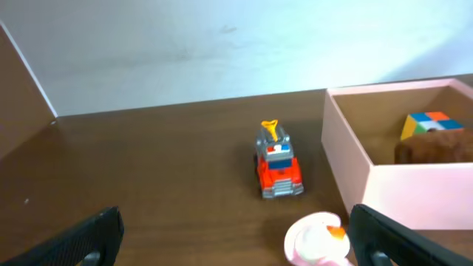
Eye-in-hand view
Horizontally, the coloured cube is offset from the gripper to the right.
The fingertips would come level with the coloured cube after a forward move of two hundred fifty-seven millimetres.
